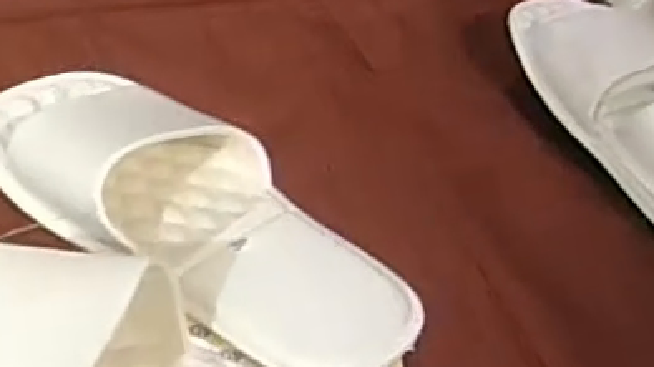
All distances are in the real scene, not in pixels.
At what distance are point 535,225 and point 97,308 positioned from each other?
0.26m

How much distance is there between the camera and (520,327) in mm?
486

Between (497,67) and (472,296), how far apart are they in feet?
0.64

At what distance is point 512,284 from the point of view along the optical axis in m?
0.51

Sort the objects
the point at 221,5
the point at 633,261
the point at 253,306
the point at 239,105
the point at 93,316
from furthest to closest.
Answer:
the point at 221,5, the point at 239,105, the point at 633,261, the point at 253,306, the point at 93,316

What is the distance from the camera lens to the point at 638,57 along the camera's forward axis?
23.97 inches

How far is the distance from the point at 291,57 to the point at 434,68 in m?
0.10

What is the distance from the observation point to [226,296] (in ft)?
1.51

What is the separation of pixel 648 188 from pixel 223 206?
242mm

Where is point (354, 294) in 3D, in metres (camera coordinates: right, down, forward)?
(0.013, 0.053, 0.472)

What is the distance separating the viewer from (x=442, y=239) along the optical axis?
1.768ft

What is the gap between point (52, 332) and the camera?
0.38 metres

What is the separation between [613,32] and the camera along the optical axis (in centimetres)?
63.8

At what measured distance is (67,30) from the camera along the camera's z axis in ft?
2.11

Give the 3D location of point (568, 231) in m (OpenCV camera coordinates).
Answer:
(0.131, 0.026, 0.533)

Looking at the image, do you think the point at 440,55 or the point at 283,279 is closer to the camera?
the point at 283,279

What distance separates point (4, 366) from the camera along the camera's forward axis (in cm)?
37.1

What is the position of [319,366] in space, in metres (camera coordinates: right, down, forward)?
(-0.004, 0.082, 0.445)

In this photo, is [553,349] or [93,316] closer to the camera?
[93,316]

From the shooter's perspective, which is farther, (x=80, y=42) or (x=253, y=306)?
(x=80, y=42)

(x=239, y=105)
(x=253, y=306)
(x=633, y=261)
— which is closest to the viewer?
(x=253, y=306)

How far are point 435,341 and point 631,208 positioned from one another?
0.15m

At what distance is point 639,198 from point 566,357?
134mm
